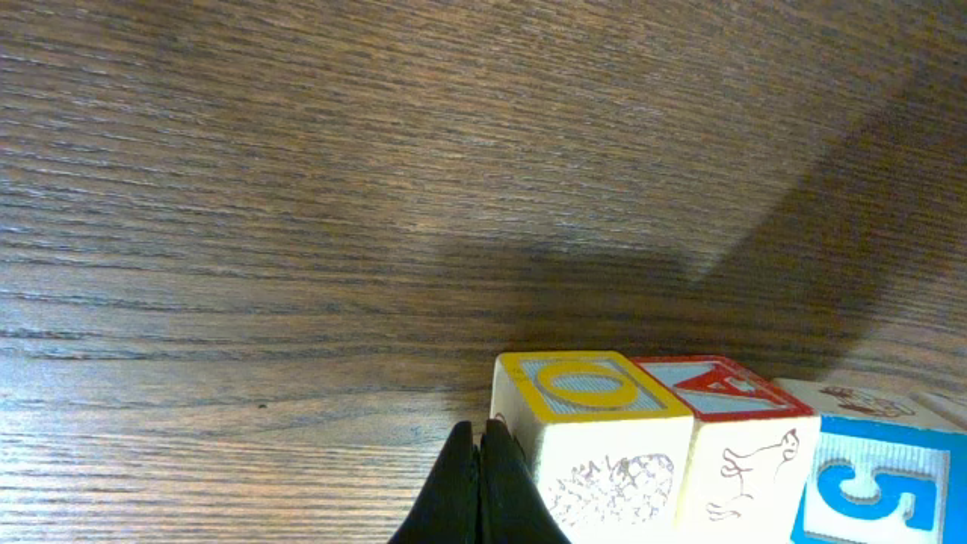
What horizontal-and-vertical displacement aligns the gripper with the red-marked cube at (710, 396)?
4.6 centimeters to the right, 0.7 centimeters up

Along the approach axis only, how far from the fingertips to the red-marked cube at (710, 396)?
0.6 centimeters

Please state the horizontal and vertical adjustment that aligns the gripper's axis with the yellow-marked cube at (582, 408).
1.8 centimeters to the right, 1.3 centimeters up

